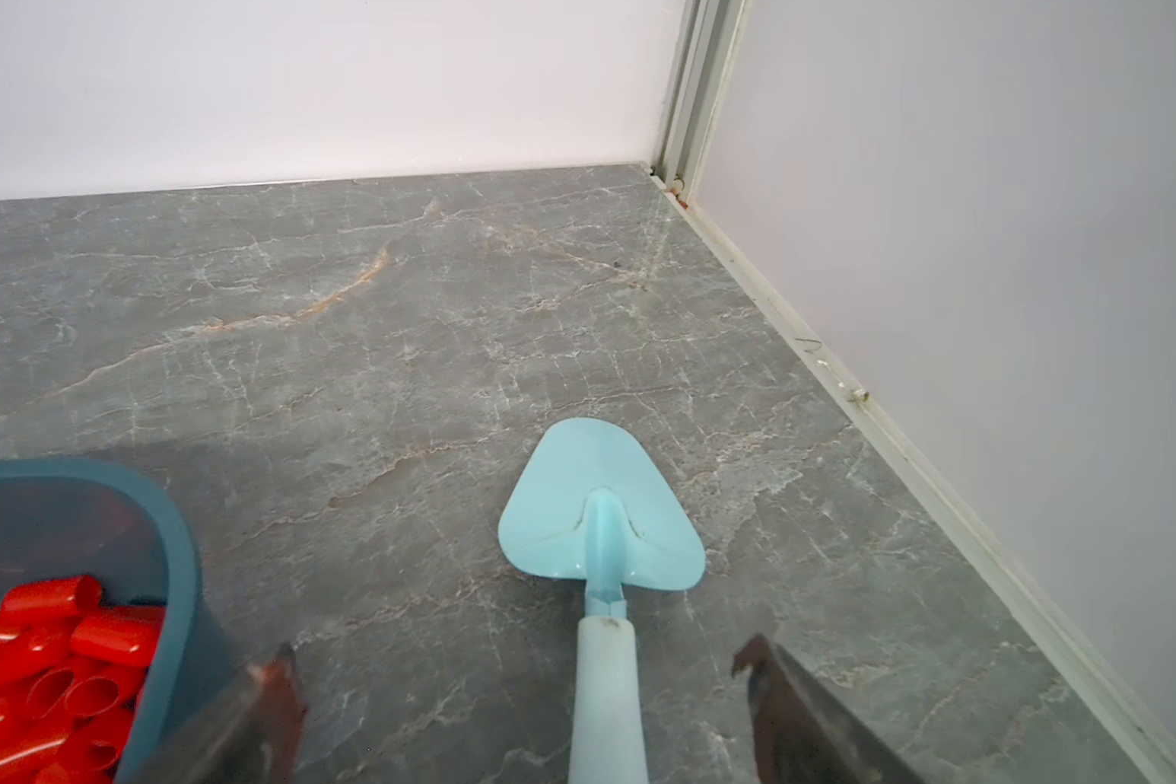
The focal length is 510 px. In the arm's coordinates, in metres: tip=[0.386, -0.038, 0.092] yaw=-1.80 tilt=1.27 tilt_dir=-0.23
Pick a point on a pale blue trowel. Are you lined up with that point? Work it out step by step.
Pale blue trowel: at (593, 520)
Where the gripper would land if lowered straight down: (513, 780)
Offset right in the image ≈ 0.026 m
Offset up in the image ≈ 0.065 m
Image right, in the arm's axes = (cos(yaw), sin(yaw)) = (cos(-1.80), sin(-1.80)) = (-0.227, -0.974)
Image up, in the arm's axes = (-sin(yaw), cos(yaw)) = (0.974, -0.227)
Move = offset right × image right + offset up × image up = 0.026 × (-0.227, -0.974) + 0.065 × (0.974, -0.227) = (0.057, -0.040) m
Goal = tip + move = (0.386, -0.038) + (0.057, -0.040) = (0.443, -0.078) m
Length of the move = √(0.057² + (-0.040)²) = 0.070 m
Lined up (within 0.02 m)? 0.070 ≥ 0.02, so no
